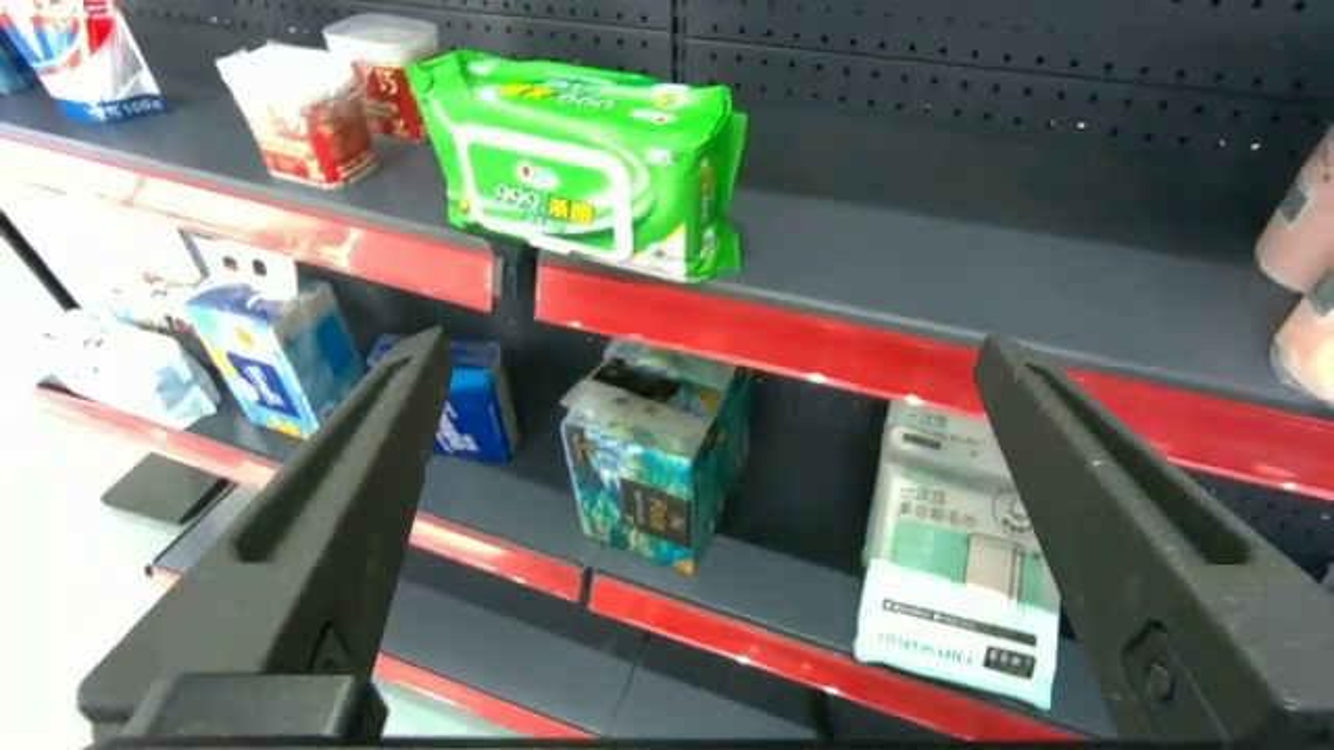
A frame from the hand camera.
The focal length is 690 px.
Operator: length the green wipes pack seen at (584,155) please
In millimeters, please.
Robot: Maybe 187 mm.
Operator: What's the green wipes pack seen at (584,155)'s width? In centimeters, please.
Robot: Something like 11.2 cm.
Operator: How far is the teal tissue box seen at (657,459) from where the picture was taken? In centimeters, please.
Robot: The teal tissue box seen at (657,459) sits about 60.7 cm away.
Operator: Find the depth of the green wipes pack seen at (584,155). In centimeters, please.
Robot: Approximately 37.9 cm.
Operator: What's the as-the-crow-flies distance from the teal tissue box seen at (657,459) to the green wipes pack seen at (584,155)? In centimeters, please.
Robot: Around 30.0 cm.
